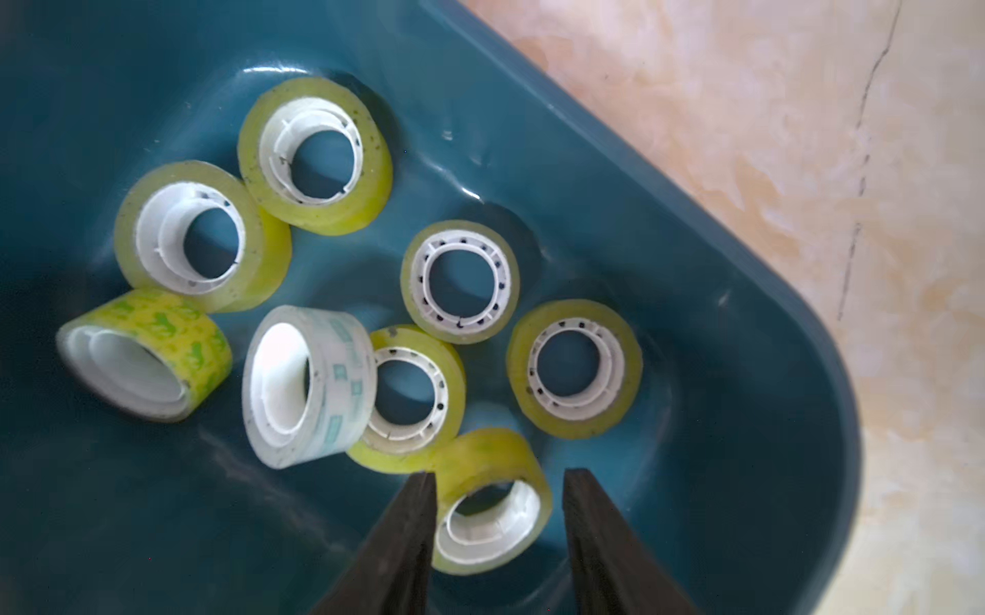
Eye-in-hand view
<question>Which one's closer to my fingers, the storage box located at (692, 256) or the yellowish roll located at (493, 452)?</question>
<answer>The yellowish roll</answer>
